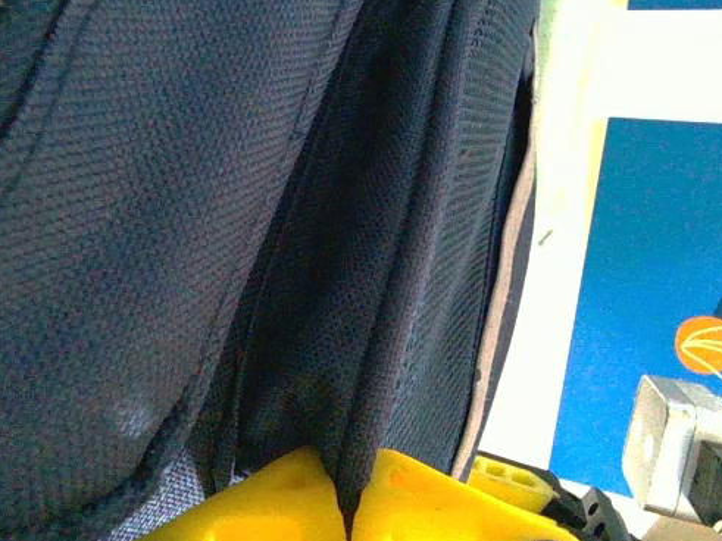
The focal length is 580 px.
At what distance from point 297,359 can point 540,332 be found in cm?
63.4

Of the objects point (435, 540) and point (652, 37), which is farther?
point (652, 37)

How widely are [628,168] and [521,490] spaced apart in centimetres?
49.3

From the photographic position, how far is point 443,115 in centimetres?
8.9

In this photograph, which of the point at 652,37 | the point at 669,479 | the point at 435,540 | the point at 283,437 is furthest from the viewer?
the point at 652,37

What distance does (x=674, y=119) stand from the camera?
0.612 metres

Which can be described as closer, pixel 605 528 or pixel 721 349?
pixel 605 528

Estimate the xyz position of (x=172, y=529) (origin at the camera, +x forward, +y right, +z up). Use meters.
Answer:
(0.067, -0.022, -0.030)

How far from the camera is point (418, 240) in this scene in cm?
8.5

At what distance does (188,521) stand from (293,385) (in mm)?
27

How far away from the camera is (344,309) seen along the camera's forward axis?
0.287ft

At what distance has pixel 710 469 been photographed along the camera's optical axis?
7.78 inches

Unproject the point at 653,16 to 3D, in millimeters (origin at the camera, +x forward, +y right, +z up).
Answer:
(609, 306, 266)

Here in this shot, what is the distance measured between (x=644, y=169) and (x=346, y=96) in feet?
2.016

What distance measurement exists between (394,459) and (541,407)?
652 millimetres

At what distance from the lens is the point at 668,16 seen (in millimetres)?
604

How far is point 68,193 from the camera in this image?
68mm

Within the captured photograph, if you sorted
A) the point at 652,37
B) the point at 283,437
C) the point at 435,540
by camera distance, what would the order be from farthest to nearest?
the point at 652,37
the point at 283,437
the point at 435,540

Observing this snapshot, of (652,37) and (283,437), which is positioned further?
(652,37)

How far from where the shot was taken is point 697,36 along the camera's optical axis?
1.958 feet

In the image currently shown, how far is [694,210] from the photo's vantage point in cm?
61.2

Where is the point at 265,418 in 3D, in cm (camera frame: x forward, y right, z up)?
(9.4, -1.6, -2.4)
